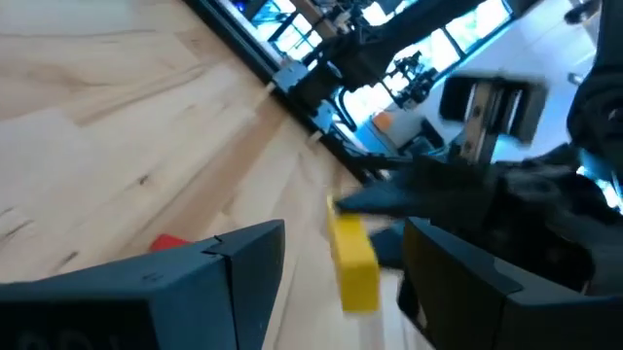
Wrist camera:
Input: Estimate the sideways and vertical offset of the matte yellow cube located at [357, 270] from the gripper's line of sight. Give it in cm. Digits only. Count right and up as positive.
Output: (1.0, -3.5)
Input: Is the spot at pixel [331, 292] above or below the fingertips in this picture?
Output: below
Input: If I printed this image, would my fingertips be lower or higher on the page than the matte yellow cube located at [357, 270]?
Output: higher
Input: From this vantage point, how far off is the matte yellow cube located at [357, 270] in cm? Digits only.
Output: 14.7
